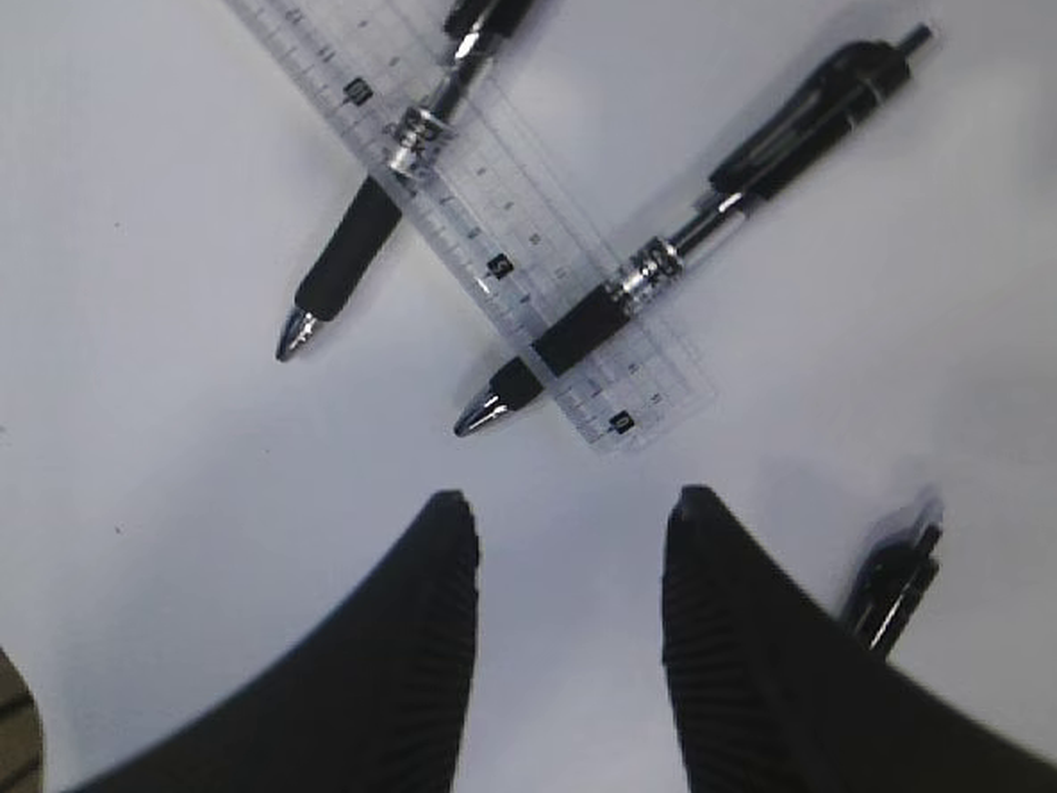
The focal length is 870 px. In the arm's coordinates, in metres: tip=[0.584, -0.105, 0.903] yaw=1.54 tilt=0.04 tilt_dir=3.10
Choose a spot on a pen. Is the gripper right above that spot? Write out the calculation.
Pen: pixel (863, 74)
Spot straight below the gripper: (558, 275)
Offset right in the image ≈ 0.070 m
Offset up in the image ≈ 0.047 m
Image right, in the arm's axes = (cos(yaw), sin(yaw)) = (cos(1.54), sin(1.54)) = (0.031, 1.000)
Image up, in the arm's axes = (-sin(yaw), cos(yaw)) = (-1.000, 0.031)
Move = offset right × image right + offset up × image up = 0.070 × (0.031, 1.000) + 0.047 × (-1.000, 0.031) = (-0.045, 0.071) m
Target = tip + move = (0.584, -0.105) + (-0.045, 0.071) = (0.539, -0.034) m
Distance to move = √((-0.045)² + 0.071²) = 0.084 m
Lined up (within 0.02 m)? 0.084 ≥ 0.02, so no
